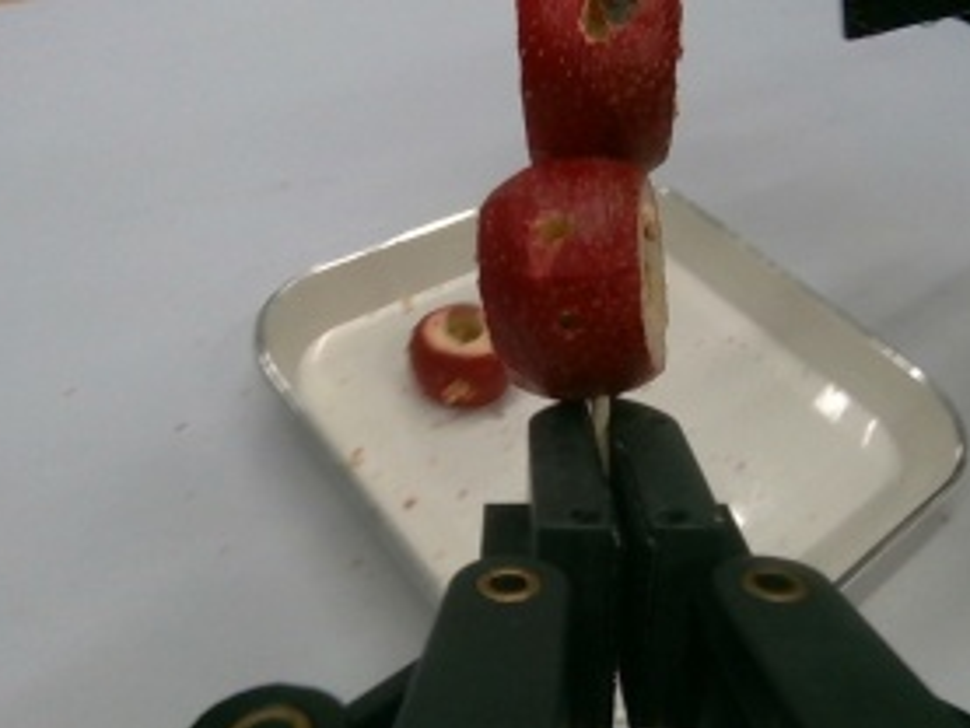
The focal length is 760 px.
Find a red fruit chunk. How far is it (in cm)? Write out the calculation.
Location: (572, 288)
Edge pixels: (562, 163), (581, 397)
Size in pixels = √((581 - 562)² + (397 - 163)²) = 235 px
Real size ≈ 2.7 cm
Distance from the camera = focal length × real size / size in pixels = 760 × 2.7 / 235 = 8.7 cm
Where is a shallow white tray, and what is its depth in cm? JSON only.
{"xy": [821, 425], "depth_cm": 21.9}
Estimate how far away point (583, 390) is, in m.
0.093
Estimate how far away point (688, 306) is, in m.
0.246
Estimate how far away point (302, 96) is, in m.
0.307
